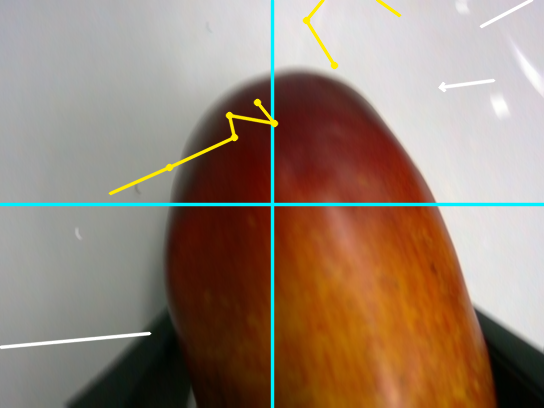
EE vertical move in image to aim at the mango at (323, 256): up
